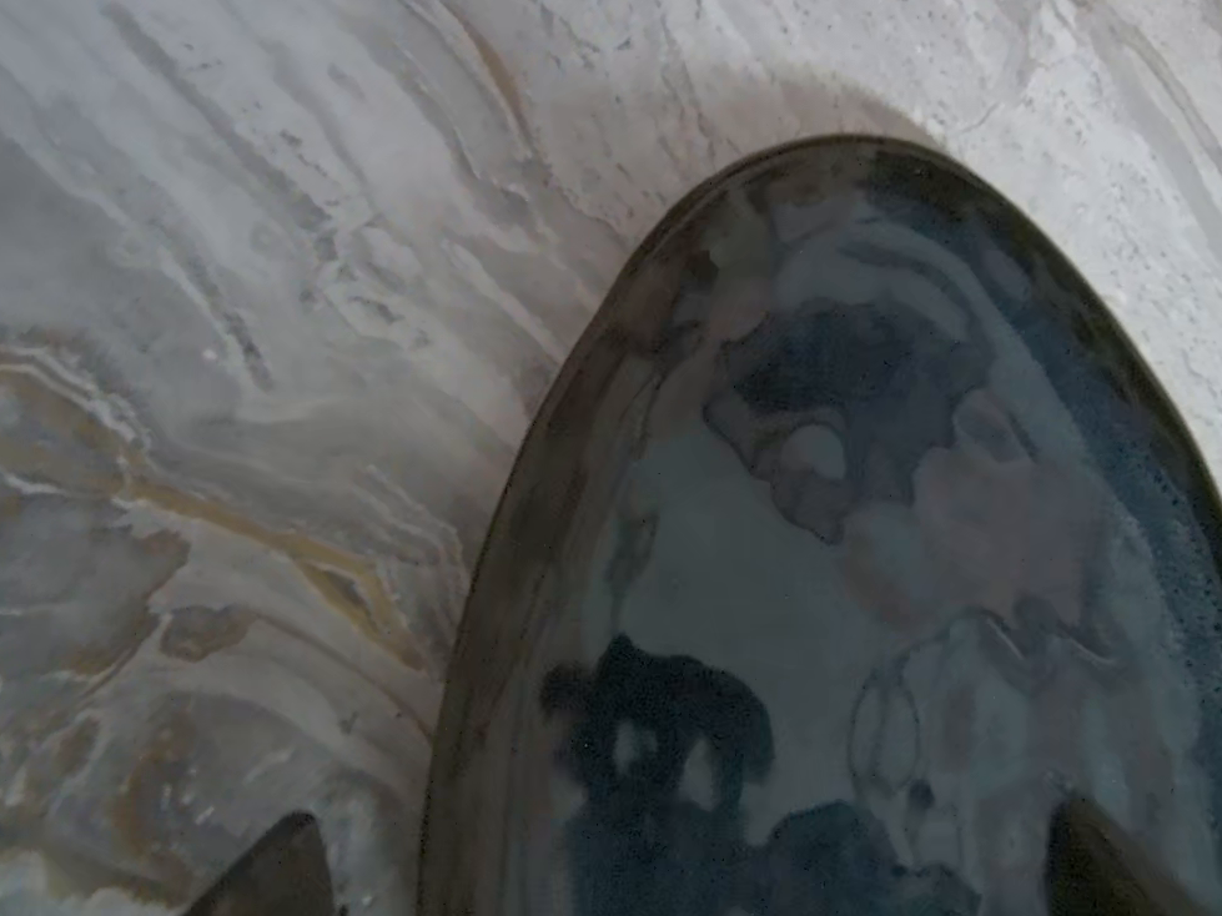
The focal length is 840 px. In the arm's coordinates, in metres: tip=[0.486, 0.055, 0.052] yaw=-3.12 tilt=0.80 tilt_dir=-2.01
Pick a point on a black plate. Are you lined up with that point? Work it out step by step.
Black plate: pixel (864, 590)
Where the gripper would land, going straight down: (603, 808)
Offset right in the image ≈ 0.046 m
Offset up in the image ≈ 0.027 m
Image right, in the arm's axes = (cos(yaw), sin(yaw)) = (cos(-3.12), sin(-3.12)) = (-1.000, -0.022)
Image up, in the arm's axes = (-sin(yaw), cos(yaw)) = (0.022, -1.000)
Move = offset right * image right + offset up * image up = 0.046 * (-1.000, -0.022) + 0.027 * (0.022, -1.000) = (-0.045, -0.028) m
Target = tip + move = (0.486, 0.055) + (-0.045, -0.028) = (0.441, 0.027) m
Length of the move = sqrt((-0.045)^2 + (-0.028)^2) = 0.053 m
Lined up (within 0.02 m)? 0.053 >= 0.02, so no
